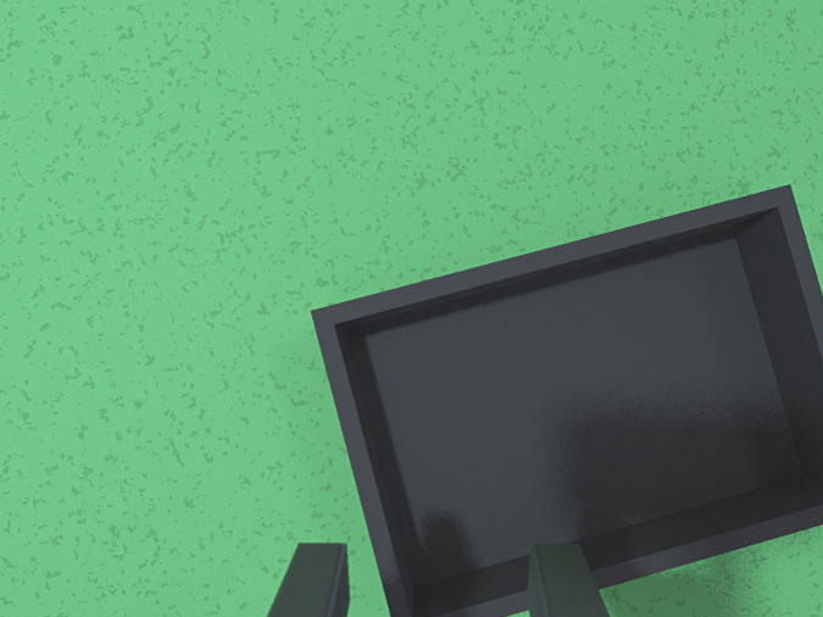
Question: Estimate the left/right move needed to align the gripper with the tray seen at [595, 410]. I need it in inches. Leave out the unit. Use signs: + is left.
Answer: -2.4

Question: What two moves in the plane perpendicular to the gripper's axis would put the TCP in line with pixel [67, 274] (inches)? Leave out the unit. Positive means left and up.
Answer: +5.7, +1.3

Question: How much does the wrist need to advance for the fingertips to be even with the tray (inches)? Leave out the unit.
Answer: 4.2

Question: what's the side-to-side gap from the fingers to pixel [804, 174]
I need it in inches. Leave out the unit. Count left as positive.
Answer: -5.9

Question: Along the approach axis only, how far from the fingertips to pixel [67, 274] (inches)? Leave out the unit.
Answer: 4.8

